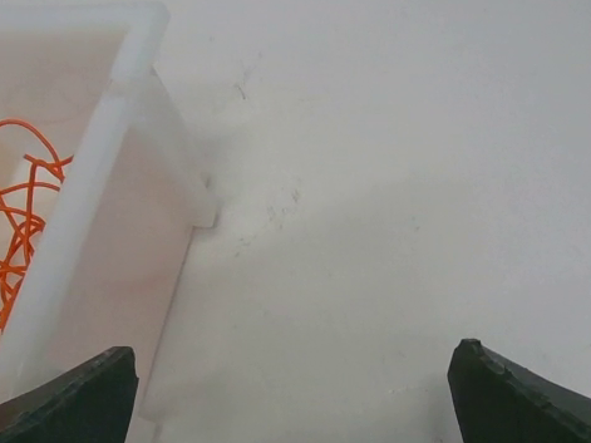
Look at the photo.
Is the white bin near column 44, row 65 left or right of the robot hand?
Looks like left.
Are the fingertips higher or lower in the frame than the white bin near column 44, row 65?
The fingertips are lower in the frame.
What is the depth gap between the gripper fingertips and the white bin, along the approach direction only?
About 0.111 m along the axis.
